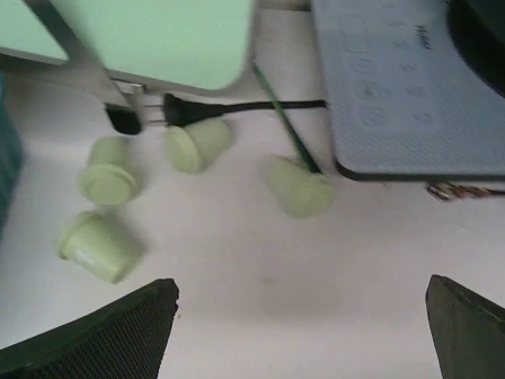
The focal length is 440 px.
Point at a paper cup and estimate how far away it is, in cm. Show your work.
Pixel: (94, 240)
Opposite edges: (65, 228), (135, 263)
Apparent size = sqrt((135 - 65)^2 + (263 - 228)^2) = 78 px
True size: about 4.5 cm
Distance = focal length * true size / apparent size = 440 * 4.5 / 78 = 25.4 cm
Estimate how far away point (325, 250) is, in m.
0.314
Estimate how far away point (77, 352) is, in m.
0.088
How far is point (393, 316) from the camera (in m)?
0.298
